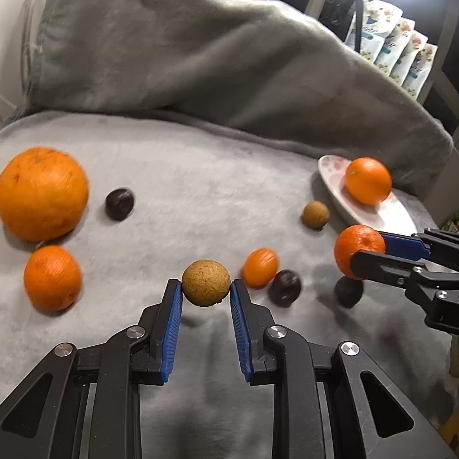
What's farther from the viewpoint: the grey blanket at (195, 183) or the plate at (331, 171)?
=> the plate
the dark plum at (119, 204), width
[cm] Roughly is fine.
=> 2 cm
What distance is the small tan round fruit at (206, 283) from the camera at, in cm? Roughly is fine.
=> 11 cm
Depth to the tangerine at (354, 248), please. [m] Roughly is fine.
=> 0.14 m
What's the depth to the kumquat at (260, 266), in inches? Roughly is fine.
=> 6 in
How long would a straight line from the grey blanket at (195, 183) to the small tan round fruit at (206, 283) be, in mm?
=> 134 mm
